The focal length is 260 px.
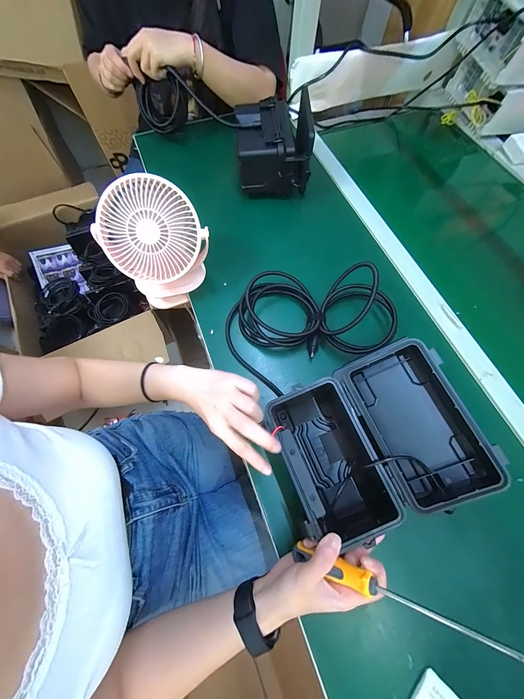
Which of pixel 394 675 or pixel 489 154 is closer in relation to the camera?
pixel 394 675

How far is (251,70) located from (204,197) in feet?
0.911

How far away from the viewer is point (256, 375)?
42.6 cm

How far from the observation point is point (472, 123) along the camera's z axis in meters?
0.649

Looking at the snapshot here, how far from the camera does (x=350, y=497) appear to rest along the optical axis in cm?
34.9

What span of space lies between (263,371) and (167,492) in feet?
0.801

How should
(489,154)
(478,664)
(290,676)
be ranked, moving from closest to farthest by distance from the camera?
(478,664) < (489,154) < (290,676)

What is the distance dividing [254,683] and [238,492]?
2.987ft

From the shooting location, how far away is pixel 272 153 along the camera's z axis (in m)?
0.479

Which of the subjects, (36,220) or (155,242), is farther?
(36,220)

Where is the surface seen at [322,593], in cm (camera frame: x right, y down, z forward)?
(6.3, 25.5, 26.8)

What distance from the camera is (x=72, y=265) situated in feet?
3.845

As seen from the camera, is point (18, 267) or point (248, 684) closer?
point (248, 684)

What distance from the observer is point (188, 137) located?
2.138ft

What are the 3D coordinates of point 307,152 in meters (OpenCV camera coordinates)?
(0.086, -0.369, 0.482)

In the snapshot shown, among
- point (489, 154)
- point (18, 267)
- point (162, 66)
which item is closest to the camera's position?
point (162, 66)

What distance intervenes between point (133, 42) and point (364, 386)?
759mm

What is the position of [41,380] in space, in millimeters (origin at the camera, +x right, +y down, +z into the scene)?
(-270, 38, 315)

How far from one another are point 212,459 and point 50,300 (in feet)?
3.172

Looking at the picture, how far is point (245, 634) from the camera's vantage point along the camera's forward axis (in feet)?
0.930

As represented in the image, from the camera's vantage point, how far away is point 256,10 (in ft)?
1.863

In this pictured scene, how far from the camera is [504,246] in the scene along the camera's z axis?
2.402 ft

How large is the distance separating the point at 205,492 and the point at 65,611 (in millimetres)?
301
